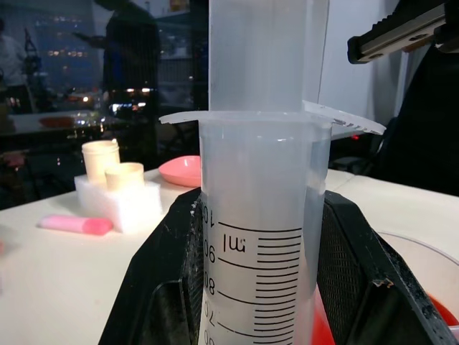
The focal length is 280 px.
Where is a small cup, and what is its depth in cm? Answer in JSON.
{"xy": [123, 176], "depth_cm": 44.5}
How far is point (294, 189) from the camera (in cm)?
7.2
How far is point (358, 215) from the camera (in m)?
0.07
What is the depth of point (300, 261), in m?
0.08
